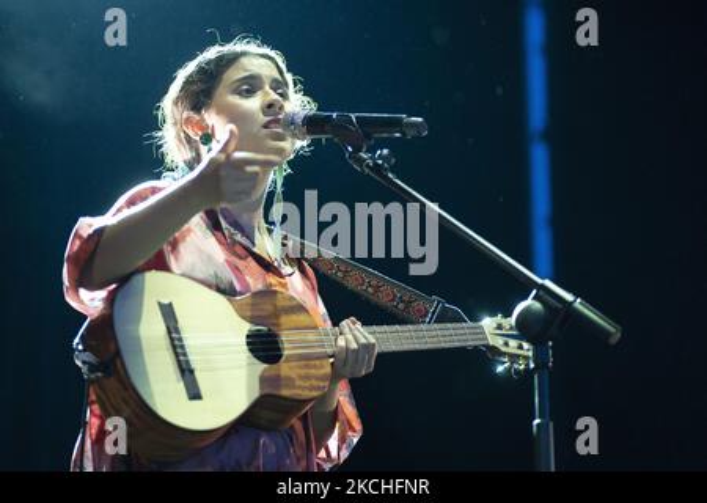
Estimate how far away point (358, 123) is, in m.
5.050
